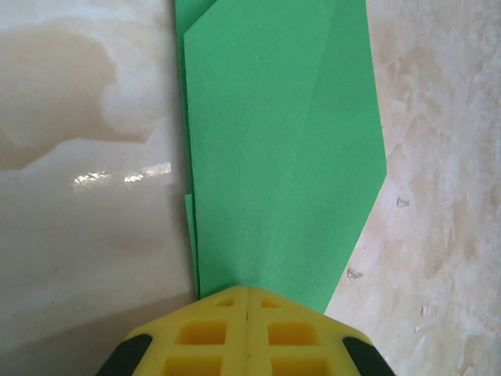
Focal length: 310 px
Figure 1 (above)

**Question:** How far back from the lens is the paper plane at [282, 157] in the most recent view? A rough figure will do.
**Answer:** approx. 10 cm

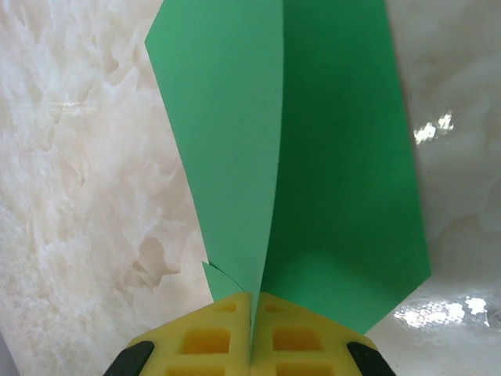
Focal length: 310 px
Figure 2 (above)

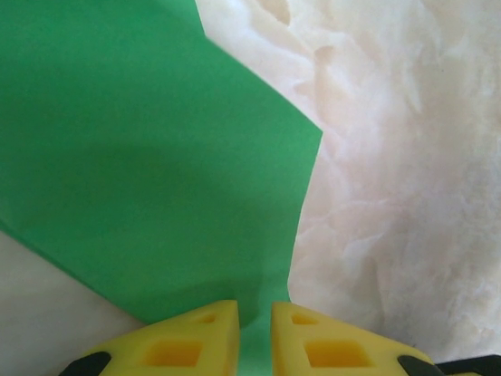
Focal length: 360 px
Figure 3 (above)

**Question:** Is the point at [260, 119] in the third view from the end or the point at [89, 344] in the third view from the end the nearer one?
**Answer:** the point at [89, 344] in the third view from the end

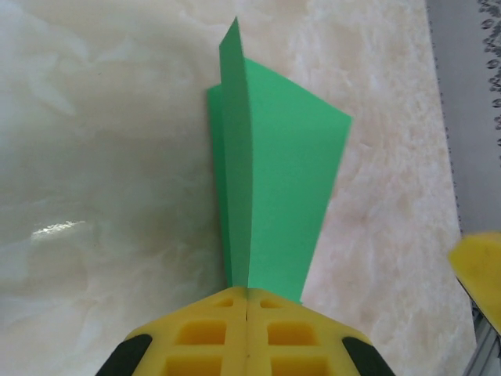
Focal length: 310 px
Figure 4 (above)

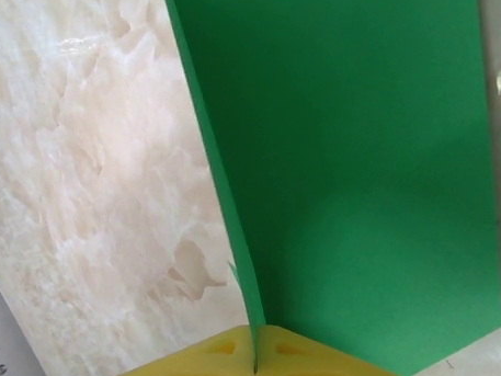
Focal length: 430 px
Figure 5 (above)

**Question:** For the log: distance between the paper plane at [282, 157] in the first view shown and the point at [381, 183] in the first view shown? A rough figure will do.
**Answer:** approx. 7 cm

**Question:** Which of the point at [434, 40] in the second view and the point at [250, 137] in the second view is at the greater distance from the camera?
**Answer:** the point at [250, 137] in the second view

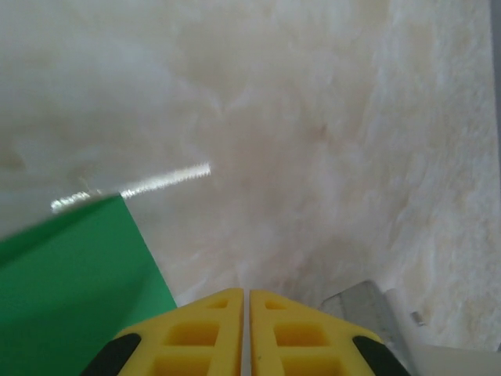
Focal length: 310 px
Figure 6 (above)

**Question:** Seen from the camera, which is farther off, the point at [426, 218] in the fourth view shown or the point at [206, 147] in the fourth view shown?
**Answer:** the point at [426, 218] in the fourth view shown

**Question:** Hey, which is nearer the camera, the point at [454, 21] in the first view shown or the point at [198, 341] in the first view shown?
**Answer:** the point at [198, 341] in the first view shown

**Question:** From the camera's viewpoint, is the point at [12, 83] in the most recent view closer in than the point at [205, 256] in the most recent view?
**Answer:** yes

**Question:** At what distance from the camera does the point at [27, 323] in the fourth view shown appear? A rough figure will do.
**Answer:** approx. 12 cm

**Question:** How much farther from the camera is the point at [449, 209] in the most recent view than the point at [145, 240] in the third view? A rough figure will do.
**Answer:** 24 cm

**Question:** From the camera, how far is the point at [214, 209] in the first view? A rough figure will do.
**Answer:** approx. 9 cm

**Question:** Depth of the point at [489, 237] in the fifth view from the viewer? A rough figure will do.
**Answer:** approx. 10 cm

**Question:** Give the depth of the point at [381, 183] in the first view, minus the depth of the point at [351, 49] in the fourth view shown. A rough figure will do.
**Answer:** -13 cm

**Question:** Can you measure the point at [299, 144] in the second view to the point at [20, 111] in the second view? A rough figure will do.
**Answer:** approx. 24 cm

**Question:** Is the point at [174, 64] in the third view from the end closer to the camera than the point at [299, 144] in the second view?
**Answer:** no

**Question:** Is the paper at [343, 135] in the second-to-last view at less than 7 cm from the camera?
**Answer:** no

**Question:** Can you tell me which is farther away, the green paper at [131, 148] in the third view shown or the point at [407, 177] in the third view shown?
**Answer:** the point at [407, 177] in the third view shown

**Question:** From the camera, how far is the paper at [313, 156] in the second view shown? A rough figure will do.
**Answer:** approx. 10 cm

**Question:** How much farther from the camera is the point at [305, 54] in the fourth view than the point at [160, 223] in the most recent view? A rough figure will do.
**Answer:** 11 cm

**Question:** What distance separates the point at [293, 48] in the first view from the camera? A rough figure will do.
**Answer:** approx. 11 cm

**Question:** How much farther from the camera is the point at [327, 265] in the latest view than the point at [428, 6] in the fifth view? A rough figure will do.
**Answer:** 10 cm

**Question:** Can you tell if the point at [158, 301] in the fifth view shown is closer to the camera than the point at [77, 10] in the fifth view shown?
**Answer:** no

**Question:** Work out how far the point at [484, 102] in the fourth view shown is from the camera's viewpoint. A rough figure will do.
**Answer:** approx. 46 cm

